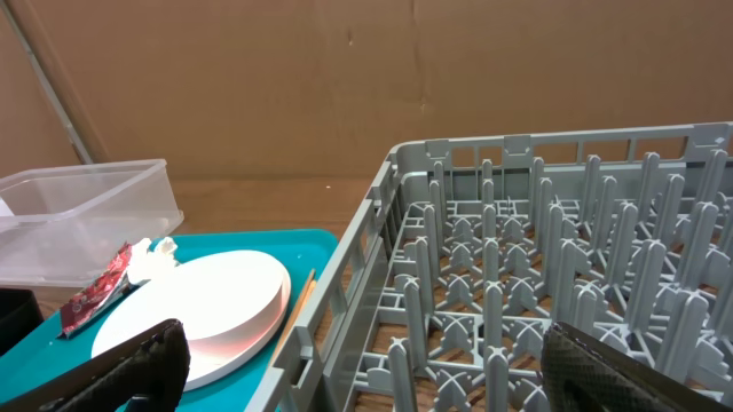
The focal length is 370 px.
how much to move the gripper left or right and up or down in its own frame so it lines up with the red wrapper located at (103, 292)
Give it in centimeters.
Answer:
29.8 centimeters left, then 19.4 centimeters down.
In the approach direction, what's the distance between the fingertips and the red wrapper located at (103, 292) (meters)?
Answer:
0.266 meters.
